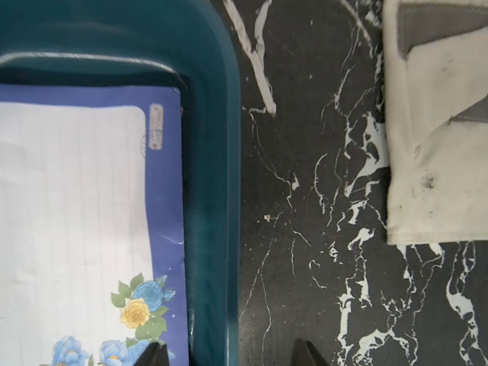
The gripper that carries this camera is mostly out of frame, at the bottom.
hand move to the glove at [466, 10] (inches): 6.5 to the right; 4.6 up; 6.6 forward
